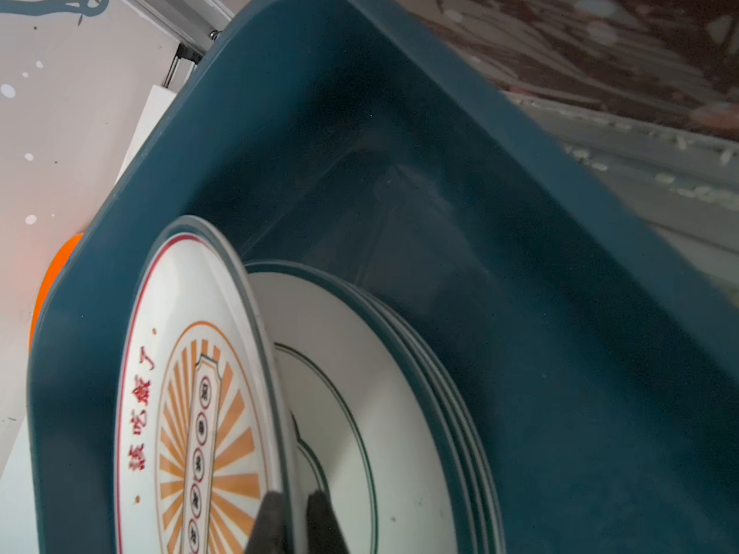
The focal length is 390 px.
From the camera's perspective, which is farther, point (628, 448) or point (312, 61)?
point (312, 61)

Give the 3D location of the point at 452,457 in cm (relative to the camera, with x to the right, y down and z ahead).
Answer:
(2.3, 4.9, 12.1)

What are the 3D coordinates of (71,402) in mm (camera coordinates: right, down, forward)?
(-170, 67, 197)

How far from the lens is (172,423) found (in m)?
0.17

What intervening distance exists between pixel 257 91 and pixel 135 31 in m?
0.23

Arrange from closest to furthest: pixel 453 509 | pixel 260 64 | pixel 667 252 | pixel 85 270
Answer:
1. pixel 667 252
2. pixel 453 509
3. pixel 260 64
4. pixel 85 270

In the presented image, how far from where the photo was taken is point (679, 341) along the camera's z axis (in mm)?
84

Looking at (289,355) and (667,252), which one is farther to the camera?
(289,355)

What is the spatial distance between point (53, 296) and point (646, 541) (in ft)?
0.86

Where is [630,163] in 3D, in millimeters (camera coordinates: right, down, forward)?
(113, -48, 203)

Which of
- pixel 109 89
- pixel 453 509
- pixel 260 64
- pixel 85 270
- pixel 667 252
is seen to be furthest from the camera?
pixel 109 89

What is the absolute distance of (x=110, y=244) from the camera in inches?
7.26

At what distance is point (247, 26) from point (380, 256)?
0.10m

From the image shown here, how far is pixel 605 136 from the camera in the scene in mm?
205

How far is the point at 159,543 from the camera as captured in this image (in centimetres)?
16.6

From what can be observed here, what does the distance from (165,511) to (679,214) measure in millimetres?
251

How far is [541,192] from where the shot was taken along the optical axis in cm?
9.3

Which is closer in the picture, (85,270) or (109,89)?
(85,270)

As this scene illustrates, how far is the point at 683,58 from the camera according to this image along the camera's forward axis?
14.6 centimetres

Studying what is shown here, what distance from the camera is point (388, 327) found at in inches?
5.25

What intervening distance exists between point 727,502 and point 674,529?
0.01 m

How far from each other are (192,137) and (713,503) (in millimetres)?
208

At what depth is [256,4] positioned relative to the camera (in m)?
0.14
